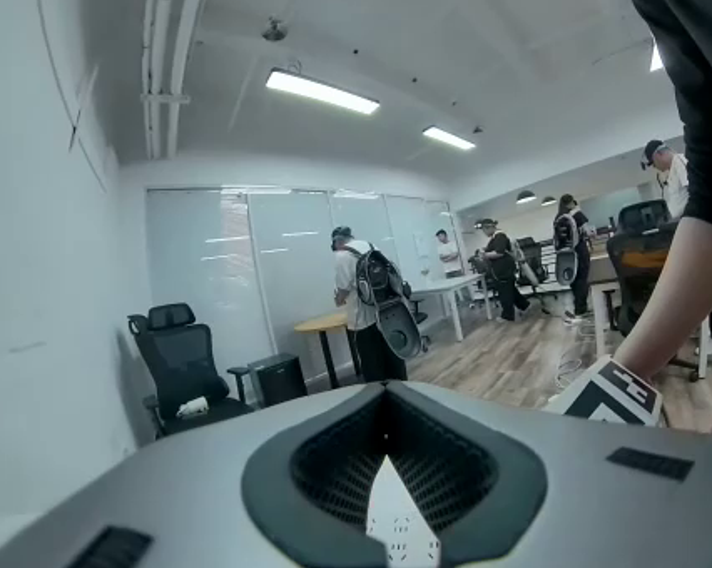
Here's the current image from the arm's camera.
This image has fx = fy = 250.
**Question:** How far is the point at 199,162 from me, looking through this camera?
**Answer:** Somewhere near 8.0 ft.

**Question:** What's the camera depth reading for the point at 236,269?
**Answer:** Around 8.8 ft.

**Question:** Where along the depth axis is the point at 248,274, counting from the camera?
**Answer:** Approximately 9.0 ft.

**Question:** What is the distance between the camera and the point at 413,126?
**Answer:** Around 12.4 ft.

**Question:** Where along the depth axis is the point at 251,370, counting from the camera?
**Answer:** 7.7 ft or so.

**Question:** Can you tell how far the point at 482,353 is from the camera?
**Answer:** 8.8 ft or so.

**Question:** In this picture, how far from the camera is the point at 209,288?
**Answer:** About 8.2 ft from the camera.

